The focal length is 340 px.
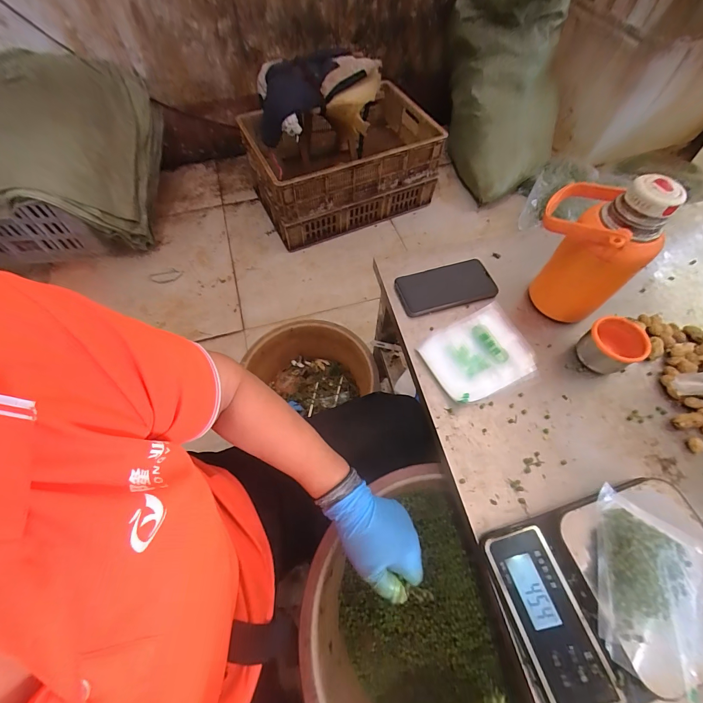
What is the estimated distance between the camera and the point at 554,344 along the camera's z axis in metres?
0.51

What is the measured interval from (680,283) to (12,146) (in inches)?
69.07

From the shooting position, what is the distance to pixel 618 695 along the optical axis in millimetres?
294

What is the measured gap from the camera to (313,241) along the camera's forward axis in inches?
49.93

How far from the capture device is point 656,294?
1.885ft

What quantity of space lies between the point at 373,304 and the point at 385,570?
86.2 cm

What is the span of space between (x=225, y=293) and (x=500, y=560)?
3.589 feet

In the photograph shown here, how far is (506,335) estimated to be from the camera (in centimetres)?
50.5

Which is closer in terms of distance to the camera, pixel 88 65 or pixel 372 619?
pixel 372 619

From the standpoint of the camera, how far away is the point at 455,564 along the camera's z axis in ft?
1.53

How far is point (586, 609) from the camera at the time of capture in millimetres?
321

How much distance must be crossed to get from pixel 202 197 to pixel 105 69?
0.51 m

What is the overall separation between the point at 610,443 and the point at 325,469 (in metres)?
0.37

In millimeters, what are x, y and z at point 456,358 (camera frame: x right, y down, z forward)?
(147, 9, 480)

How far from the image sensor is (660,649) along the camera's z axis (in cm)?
29.2

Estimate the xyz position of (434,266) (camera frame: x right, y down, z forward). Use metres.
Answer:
(0.139, -0.144, 0.569)

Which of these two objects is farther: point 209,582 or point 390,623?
point 390,623

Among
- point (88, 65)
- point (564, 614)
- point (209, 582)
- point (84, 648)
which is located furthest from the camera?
point (88, 65)

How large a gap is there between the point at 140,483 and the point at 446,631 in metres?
0.46

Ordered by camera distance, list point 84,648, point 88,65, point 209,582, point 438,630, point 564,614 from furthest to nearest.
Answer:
point 88,65 → point 438,630 → point 564,614 → point 209,582 → point 84,648

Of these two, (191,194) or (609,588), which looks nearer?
(609,588)

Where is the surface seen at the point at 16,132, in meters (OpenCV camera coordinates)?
(-1.101, -0.719, 1.092)

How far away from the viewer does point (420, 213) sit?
139.0cm
